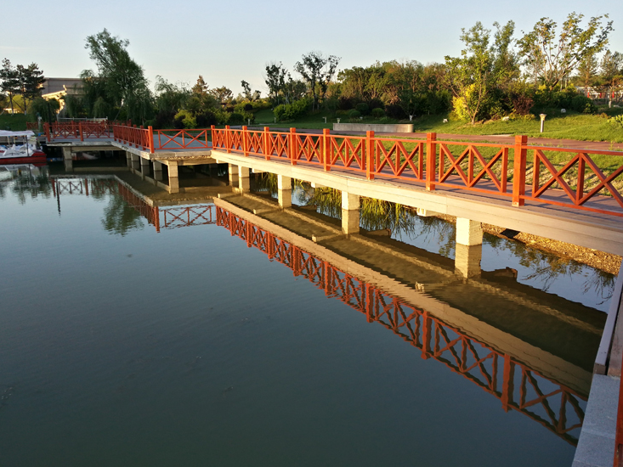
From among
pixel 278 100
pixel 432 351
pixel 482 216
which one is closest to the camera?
pixel 432 351

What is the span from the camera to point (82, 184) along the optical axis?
18.6m

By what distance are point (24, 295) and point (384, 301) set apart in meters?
4.92

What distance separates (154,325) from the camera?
243 inches

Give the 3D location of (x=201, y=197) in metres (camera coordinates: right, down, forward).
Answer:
(-3.13, -1.02, 14.84)

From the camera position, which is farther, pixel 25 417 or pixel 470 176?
pixel 470 176

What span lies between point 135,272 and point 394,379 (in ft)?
16.0

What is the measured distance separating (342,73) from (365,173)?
1211 inches

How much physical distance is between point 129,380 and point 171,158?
12.7 metres

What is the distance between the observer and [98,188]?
57.5 feet

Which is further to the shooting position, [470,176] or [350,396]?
[470,176]

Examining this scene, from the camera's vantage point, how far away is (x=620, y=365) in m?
3.41

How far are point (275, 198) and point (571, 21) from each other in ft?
70.1

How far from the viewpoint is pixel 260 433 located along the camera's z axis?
4103 millimetres

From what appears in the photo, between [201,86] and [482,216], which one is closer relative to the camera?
[482,216]

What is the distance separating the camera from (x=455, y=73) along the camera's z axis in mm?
22569

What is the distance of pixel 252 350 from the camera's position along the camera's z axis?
18.1 feet

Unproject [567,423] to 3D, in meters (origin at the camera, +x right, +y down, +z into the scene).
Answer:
(2.03, 1.50, 4.14)

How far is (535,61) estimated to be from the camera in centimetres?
3193

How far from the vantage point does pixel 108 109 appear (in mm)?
35525

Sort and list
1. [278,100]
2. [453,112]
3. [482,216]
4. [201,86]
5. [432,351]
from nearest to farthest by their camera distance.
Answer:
[432,351], [482,216], [453,112], [278,100], [201,86]

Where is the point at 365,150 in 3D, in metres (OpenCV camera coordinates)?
(1.07, -1.65, 10.44)

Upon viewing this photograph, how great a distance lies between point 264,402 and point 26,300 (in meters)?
4.26
